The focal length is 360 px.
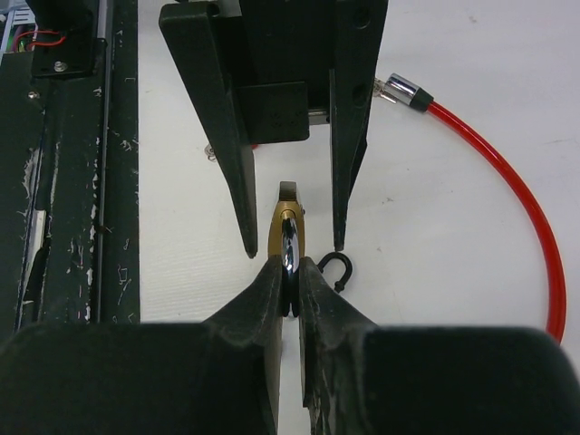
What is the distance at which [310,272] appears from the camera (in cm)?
12.1

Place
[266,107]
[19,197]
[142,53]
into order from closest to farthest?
[266,107] → [19,197] → [142,53]

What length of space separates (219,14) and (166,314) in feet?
0.841

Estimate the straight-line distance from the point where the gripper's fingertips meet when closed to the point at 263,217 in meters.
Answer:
0.224

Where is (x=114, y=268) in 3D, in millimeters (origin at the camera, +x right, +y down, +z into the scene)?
(-178, 47, 351)

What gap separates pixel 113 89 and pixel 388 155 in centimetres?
35.0

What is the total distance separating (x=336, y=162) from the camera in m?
0.176

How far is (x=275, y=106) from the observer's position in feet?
0.661

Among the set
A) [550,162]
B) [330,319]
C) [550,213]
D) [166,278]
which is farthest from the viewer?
[550,162]

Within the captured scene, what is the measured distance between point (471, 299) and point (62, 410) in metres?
0.375

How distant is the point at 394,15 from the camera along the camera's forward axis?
1.736 feet

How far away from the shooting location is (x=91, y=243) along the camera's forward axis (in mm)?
348

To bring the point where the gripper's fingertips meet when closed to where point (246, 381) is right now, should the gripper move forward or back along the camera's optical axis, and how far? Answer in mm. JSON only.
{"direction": "back", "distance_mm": 95}

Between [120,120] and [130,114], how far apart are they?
1.4 cm

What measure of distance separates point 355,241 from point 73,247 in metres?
0.280

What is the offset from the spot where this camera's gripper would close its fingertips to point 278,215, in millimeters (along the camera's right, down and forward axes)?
(-6, -22, 21)

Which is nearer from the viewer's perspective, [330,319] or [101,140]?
[330,319]

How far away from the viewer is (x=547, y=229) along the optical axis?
37.3 centimetres

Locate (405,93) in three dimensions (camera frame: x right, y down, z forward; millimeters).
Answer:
(139, -158, 436)

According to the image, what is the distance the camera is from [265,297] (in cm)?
9.9

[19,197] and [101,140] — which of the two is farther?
[101,140]

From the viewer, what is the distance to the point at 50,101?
0.419 m

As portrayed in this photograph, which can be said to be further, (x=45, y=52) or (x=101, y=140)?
(x=45, y=52)

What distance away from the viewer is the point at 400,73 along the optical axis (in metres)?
0.475

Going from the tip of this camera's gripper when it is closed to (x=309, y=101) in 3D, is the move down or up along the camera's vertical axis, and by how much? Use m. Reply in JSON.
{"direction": "up", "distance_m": 0.087}

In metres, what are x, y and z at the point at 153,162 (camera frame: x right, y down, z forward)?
(-0.155, -0.065, 0.393)

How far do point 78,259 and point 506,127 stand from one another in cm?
51.3
